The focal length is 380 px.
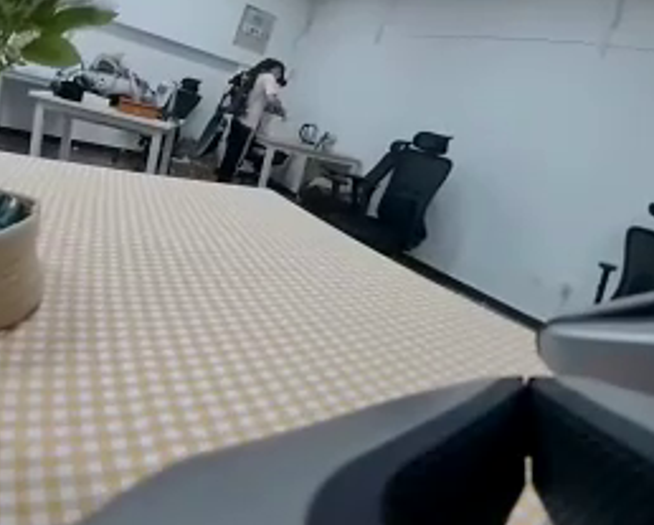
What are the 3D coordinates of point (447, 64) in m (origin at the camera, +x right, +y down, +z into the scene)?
(0.950, -1.751, 3.007)

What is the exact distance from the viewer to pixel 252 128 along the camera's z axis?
12.463 ft

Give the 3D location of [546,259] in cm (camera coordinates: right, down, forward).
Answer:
(143.3, 2.7, 229.8)

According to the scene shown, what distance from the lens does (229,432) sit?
0.34 metres

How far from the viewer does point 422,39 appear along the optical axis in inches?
128.76

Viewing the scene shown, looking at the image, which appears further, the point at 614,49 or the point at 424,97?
the point at 424,97

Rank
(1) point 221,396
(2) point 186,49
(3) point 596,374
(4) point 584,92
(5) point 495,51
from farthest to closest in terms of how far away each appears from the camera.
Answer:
1. (2) point 186,49
2. (5) point 495,51
3. (4) point 584,92
4. (1) point 221,396
5. (3) point 596,374

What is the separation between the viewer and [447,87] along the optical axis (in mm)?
3006

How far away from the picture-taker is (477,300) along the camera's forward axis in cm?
273.5

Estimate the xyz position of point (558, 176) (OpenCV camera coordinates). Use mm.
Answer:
(1515, -558, 2192)

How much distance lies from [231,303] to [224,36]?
202.83 inches

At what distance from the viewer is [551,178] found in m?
2.24

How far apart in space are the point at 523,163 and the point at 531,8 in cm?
134.4

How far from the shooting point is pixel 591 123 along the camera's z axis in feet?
6.45

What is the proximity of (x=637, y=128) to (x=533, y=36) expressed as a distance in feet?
3.86

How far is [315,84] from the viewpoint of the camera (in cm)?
469.9

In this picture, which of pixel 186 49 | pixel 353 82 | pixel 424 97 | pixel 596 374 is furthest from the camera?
pixel 186 49

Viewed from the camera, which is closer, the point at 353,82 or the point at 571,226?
the point at 571,226

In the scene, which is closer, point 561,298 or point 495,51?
point 561,298

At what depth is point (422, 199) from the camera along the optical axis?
2488 mm

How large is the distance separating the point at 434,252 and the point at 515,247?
76.0cm

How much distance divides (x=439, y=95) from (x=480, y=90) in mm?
441

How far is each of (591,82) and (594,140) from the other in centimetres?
44.2
